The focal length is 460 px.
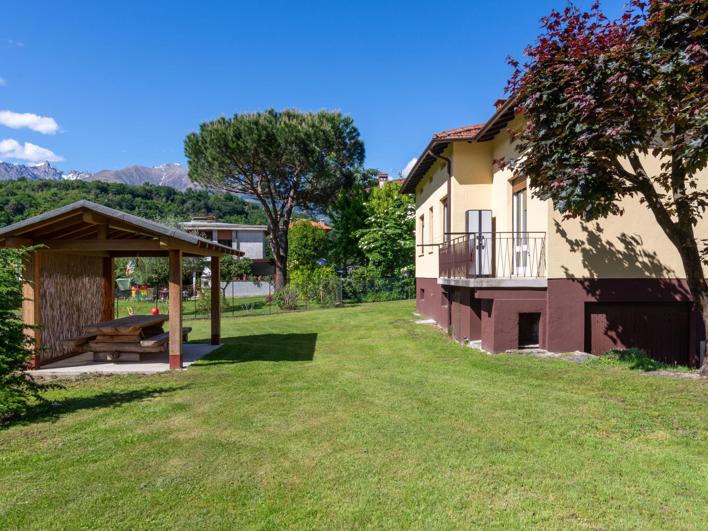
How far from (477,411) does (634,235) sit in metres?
6.03

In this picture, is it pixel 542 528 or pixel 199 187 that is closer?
pixel 542 528

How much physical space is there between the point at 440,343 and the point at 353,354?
2449 mm

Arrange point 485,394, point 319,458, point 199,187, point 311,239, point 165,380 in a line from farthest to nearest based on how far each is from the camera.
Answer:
point 311,239, point 199,187, point 165,380, point 485,394, point 319,458

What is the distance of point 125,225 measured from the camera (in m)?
8.84

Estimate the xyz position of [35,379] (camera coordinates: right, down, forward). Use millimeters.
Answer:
(-5514, 1972, 8008)

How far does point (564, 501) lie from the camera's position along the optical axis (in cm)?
347

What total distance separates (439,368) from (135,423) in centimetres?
518

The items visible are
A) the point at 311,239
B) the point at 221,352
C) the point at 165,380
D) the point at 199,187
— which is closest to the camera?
the point at 165,380

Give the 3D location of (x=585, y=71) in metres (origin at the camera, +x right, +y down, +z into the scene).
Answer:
(3.42, -2.88, 6.86)

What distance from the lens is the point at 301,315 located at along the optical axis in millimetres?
20078

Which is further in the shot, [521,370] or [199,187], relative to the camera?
[199,187]

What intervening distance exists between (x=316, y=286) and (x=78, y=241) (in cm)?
1662

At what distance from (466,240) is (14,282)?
331 inches

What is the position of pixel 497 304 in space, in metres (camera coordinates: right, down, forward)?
(2.98, 0.80, 9.57)

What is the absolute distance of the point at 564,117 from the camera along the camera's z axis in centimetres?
696

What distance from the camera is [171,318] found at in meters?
8.70

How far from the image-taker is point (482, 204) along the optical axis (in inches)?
484

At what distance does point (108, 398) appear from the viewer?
6.62 m

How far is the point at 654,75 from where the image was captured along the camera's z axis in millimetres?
6457

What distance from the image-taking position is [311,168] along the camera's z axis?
84.1 ft

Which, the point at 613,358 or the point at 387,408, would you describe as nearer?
the point at 387,408

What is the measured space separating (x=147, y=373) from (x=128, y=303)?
22.9 m
